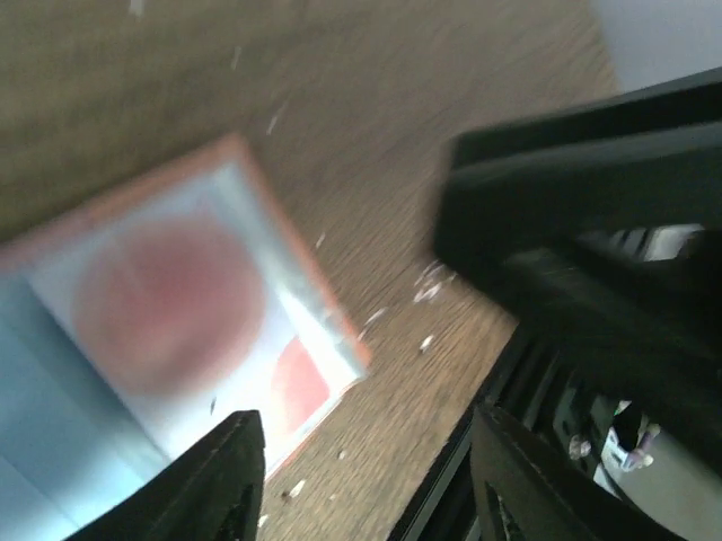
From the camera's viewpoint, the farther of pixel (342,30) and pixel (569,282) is pixel (342,30).
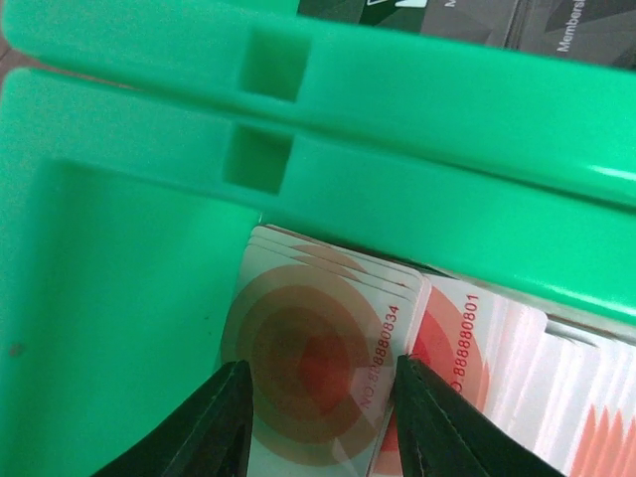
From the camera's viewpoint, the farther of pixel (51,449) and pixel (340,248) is pixel (340,248).
